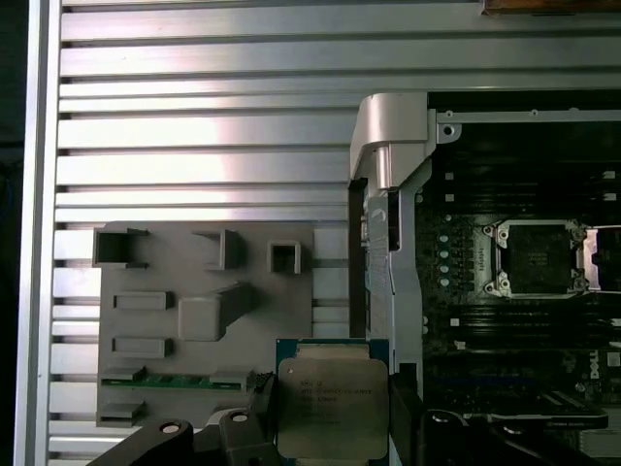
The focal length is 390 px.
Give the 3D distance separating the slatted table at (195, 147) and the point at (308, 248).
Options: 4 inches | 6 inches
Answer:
6 inches
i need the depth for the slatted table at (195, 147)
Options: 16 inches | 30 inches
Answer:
16 inches
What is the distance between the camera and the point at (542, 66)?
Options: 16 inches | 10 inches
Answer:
16 inches
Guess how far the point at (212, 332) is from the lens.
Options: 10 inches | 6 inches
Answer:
10 inches
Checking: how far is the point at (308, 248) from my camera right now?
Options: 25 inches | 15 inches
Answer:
15 inches
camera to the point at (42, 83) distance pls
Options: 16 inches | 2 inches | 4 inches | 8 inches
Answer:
16 inches
